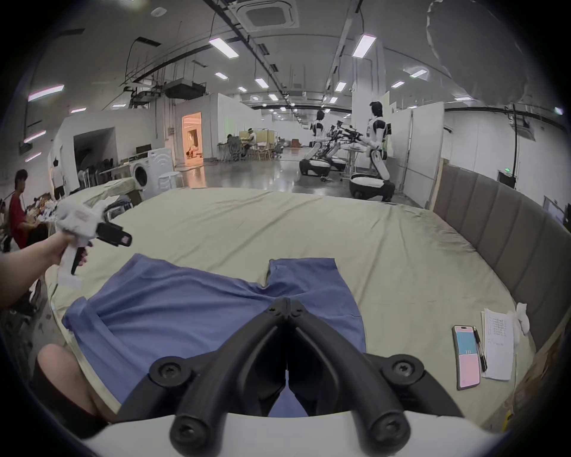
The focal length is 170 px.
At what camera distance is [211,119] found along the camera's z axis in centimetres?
586.3

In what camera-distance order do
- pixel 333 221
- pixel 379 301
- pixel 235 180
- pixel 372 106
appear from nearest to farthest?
pixel 379 301 < pixel 333 221 < pixel 372 106 < pixel 235 180

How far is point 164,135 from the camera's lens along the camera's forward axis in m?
5.441

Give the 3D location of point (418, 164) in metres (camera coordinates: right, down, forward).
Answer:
(2.326, -1.116, 2.226)

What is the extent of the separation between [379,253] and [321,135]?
369.4 centimetres

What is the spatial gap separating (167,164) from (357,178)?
10.284ft

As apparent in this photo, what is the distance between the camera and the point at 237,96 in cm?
657.9

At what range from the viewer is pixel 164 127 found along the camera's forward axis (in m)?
5.245

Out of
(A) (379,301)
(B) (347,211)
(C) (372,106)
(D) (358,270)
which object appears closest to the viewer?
(A) (379,301)

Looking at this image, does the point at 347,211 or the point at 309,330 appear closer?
the point at 309,330

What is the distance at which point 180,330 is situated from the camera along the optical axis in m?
0.234

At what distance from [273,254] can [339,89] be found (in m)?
8.278

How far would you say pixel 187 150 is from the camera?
680.9 centimetres

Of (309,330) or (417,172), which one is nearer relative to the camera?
(309,330)

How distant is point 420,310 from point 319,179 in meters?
3.584

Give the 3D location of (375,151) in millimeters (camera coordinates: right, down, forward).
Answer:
(1343, -1157, 2142)

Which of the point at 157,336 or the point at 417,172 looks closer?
the point at 157,336

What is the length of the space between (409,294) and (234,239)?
1.755 ft

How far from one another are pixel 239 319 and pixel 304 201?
705mm

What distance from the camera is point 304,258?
0.436 meters

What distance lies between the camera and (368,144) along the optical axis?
2.018 meters

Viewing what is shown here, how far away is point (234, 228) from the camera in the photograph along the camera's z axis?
0.599 m

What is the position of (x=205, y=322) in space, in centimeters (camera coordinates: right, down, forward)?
(-14.9, 17.4, 26.0)
